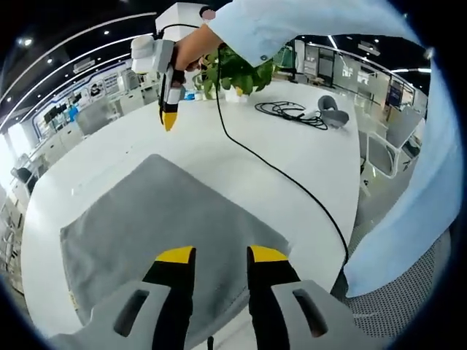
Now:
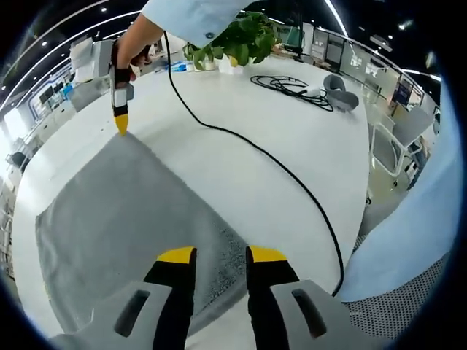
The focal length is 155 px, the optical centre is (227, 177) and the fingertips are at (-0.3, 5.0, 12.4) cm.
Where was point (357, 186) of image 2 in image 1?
[351, 192]
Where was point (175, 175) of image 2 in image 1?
[210, 188]
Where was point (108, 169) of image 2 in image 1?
[144, 186]
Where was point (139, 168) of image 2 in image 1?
[176, 184]
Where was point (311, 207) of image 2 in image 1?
[319, 212]
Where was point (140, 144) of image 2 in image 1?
[172, 164]
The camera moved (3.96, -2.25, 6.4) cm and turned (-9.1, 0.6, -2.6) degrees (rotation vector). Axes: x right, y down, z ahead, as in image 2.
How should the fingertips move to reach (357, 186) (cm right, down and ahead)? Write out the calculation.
In image 1: (351, 192)
Lens distortion: too large to triangulate
Estimated depth ~ 19.9 cm
Right of the camera ~ 22.6 cm
Down from the camera ~ 1.5 cm
From the fingertips = (right, down, depth) - fingertips = (22.6, 1.5, 19.9) - (-0.3, 5.0, 12.4) = (22.9, -3.5, 7.5) cm
Between the fingers? no
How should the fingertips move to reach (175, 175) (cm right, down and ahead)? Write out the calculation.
In image 1: (210, 188)
Lens distortion: too large to triangulate
Estimated depth ~ 21.3 cm
Right of the camera ~ -7.5 cm
Down from the camera ~ -0.3 cm
From the fingertips = (right, down, depth) - fingertips = (-7.5, -0.3, 21.3) - (-0.3, 5.0, 12.4) = (-7.2, -5.3, 8.9) cm
Between the fingers? no
